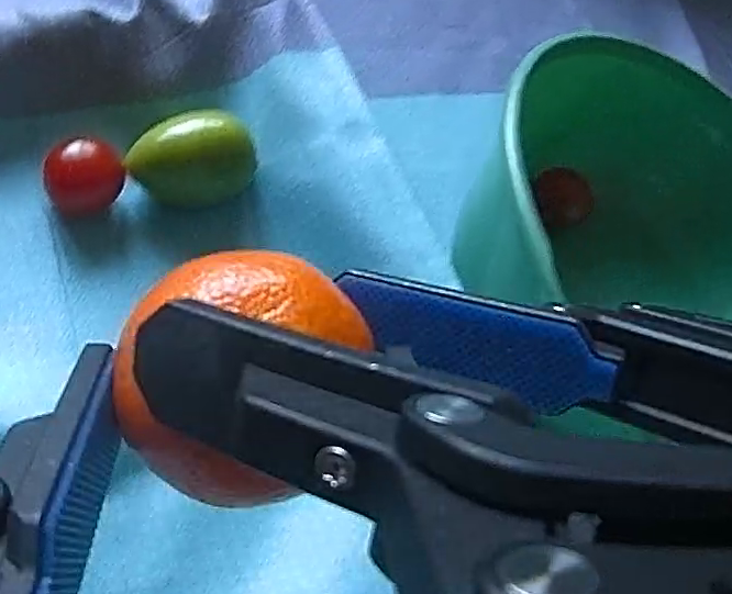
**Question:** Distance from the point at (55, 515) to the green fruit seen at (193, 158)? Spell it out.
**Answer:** one hundred sixty-two millimetres

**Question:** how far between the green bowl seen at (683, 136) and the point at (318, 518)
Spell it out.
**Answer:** two hundred forty-one millimetres

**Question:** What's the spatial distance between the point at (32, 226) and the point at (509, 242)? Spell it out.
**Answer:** one hundred fifty-six millimetres

